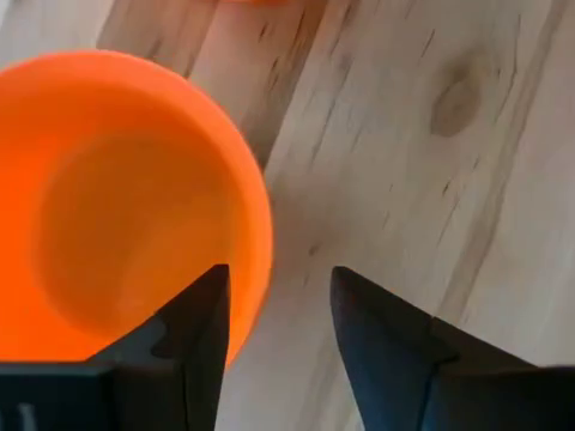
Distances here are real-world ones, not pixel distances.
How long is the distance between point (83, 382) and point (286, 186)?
0.435ft

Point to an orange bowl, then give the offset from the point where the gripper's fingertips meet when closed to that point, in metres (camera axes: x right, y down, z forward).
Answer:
[82, 216], offset (-0.086, -0.020, 0.045)

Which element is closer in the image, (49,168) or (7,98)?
(7,98)

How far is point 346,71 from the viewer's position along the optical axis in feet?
0.534

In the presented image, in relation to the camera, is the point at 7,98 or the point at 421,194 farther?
the point at 421,194

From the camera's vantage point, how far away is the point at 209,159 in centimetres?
15.6

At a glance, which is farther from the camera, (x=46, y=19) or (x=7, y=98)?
(x=46, y=19)

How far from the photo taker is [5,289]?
13.7 centimetres

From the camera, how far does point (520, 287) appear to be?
166 mm

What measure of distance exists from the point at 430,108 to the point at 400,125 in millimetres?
14

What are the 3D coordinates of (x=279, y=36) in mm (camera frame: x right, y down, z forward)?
(-4, -74, 161)

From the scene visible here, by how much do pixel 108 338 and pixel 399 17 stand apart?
0.587 ft

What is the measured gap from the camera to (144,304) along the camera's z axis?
0.156 m

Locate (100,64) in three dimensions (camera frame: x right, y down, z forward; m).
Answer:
(-0.059, -0.048, 0.117)

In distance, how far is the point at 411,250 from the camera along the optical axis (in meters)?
0.163

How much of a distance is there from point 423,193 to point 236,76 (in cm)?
9.1

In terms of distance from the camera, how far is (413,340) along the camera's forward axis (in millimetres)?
67

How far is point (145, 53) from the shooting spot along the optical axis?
15.8 centimetres
